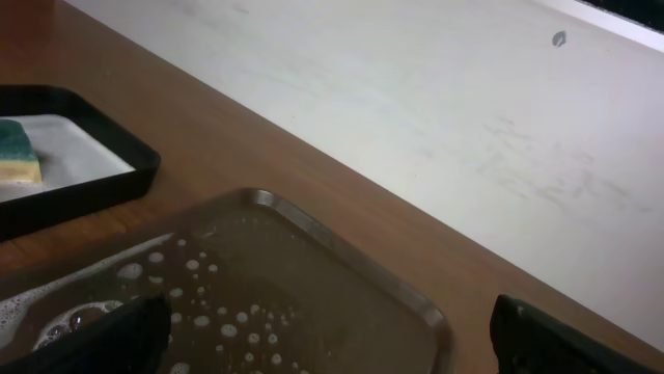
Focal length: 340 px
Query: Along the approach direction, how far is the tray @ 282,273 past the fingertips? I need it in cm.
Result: About 20.9 cm.
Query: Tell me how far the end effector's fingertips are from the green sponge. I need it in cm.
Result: 35.0 cm.
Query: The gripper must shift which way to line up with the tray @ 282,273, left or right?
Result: Pretty sure it's left.
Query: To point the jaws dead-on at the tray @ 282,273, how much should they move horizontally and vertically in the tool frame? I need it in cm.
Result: Move the gripper 5.0 cm to the left and 15.7 cm down.
